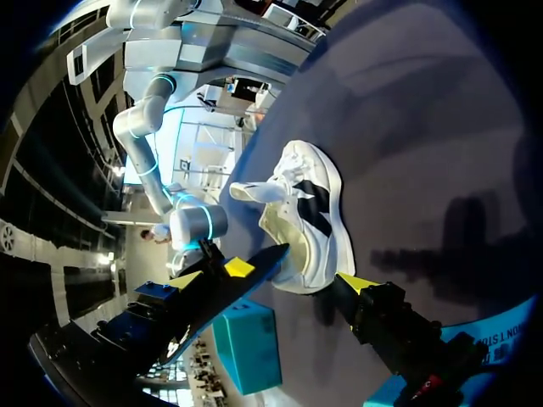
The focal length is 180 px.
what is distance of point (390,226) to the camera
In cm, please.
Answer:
~20.2 cm
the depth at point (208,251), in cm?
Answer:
~29.4 cm
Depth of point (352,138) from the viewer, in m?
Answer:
~0.265 m
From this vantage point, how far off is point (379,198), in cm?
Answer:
~22.1 cm
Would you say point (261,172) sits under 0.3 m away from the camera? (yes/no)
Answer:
no
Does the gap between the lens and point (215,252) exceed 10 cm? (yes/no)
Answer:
yes
